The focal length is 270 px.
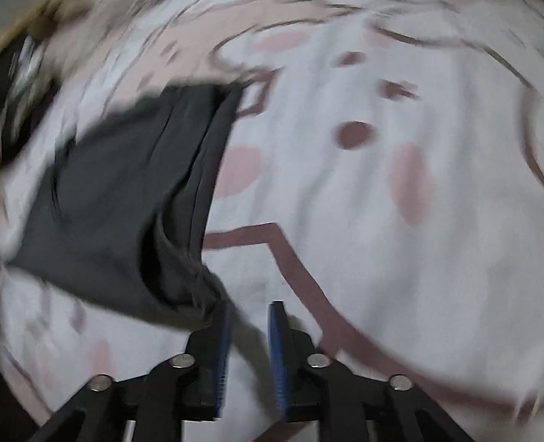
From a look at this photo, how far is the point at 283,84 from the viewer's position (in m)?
0.192

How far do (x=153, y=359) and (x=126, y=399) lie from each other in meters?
0.080

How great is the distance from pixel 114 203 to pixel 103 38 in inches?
30.50

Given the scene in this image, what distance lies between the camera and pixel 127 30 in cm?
48.9

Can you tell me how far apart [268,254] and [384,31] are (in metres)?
0.226

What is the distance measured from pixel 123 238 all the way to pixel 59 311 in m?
0.103

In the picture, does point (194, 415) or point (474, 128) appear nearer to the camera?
point (194, 415)

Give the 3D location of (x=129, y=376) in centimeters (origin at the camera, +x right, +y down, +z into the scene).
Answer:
(-8.5, 9.4, 12.8)

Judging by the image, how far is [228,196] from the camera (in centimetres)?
15.9

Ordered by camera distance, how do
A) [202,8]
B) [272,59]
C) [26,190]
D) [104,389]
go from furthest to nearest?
[202,8] > [26,190] > [272,59] > [104,389]

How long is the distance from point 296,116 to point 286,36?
0.130 m

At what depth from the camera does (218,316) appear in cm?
10.3

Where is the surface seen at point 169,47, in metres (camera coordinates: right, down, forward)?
(-0.142, -0.256, 0.316)

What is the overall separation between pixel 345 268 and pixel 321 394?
6.5cm

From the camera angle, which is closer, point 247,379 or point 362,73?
point 247,379

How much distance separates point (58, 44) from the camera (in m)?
0.499

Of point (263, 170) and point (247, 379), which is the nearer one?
point (247, 379)

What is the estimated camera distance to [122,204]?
7.31 inches

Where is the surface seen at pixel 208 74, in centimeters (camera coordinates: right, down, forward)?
(-6.0, -14.7, 23.8)

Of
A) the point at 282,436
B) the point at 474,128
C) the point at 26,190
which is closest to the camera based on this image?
the point at 282,436

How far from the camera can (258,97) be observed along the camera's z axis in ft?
0.635

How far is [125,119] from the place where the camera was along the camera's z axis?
0.243m

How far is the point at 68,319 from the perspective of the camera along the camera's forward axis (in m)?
0.163
